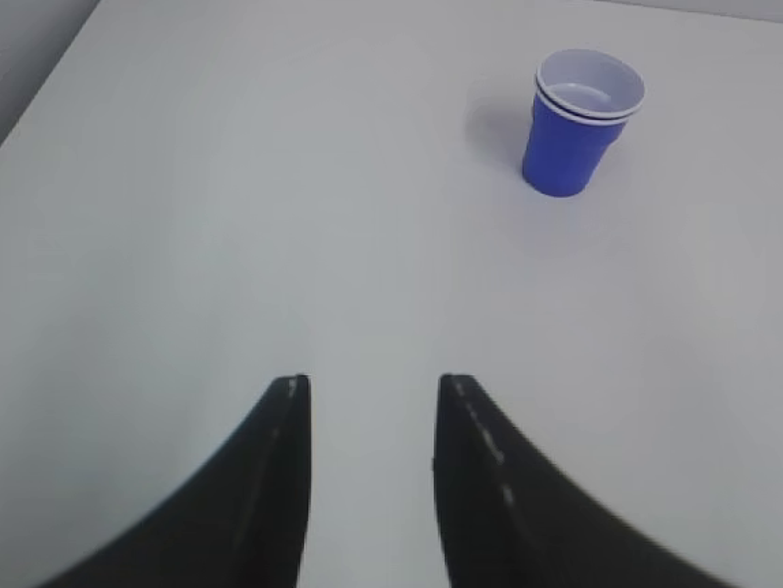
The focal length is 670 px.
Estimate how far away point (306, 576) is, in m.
0.32
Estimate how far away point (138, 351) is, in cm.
38.5
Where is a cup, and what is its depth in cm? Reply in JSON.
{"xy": [588, 92], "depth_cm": 47.5}
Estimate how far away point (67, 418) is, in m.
0.36
